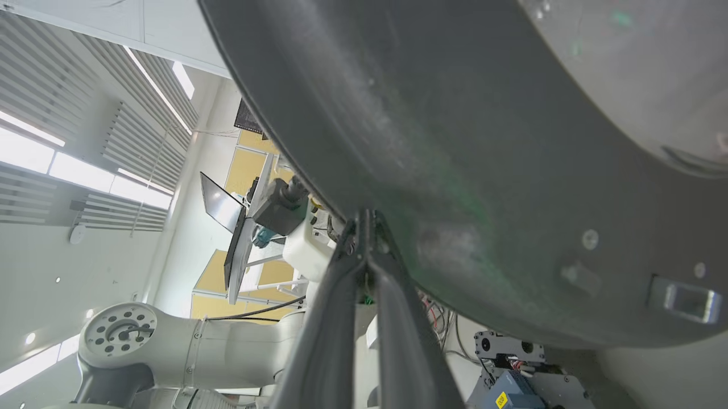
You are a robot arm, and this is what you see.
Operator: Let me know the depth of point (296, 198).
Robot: approximately 22.6 cm
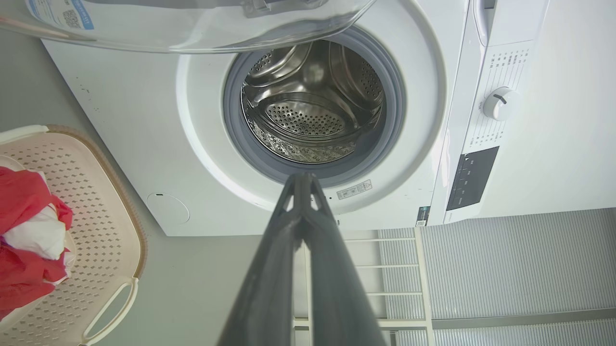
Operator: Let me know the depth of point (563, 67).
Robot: approximately 39.1 cm
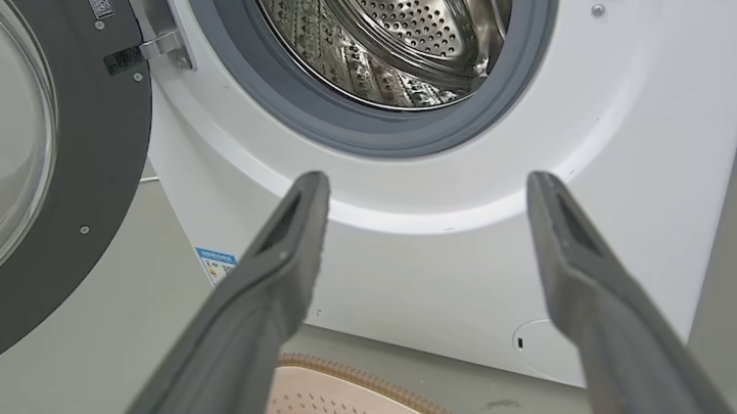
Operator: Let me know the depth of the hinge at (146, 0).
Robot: approximately 48.4 cm
